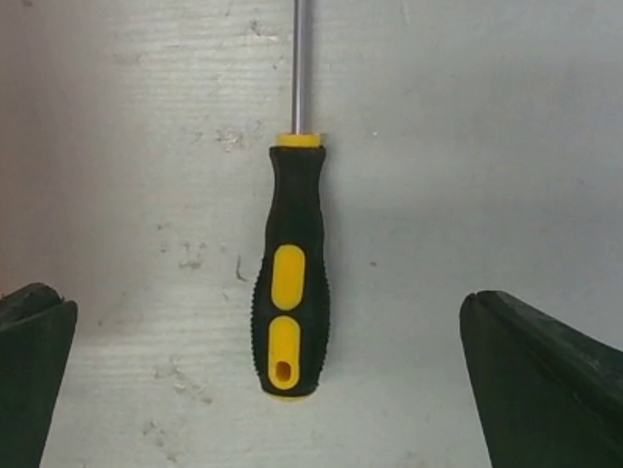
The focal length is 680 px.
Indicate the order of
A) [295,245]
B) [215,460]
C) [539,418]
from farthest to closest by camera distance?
1. [215,460]
2. [295,245]
3. [539,418]

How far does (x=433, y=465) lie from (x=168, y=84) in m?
0.193

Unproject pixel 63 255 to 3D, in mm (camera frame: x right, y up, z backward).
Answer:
(-105, -9, -284)

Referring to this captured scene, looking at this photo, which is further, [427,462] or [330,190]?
[427,462]

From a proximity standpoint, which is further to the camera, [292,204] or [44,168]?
[44,168]

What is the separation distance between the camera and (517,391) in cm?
12.0

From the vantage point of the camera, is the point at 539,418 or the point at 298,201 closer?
the point at 539,418

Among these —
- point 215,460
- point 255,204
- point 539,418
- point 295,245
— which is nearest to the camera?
point 539,418

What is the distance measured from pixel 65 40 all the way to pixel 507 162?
18.1 centimetres

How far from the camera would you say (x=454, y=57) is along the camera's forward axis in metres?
0.259

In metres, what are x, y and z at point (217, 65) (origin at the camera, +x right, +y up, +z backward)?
(-0.037, 0.066, -0.264)

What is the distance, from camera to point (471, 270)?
0.275 meters

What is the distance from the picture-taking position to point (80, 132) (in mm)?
273

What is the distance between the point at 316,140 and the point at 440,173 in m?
0.052

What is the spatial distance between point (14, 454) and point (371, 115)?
18.5cm

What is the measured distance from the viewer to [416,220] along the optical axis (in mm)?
272

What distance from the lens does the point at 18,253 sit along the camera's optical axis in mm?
284

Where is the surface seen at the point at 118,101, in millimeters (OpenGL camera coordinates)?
(-78, 53, -269)

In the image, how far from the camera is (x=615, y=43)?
0.255 metres

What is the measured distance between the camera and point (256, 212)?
0.275m

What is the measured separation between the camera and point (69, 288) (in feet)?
0.941

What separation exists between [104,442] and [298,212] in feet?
0.461

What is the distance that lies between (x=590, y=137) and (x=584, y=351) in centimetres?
17.8
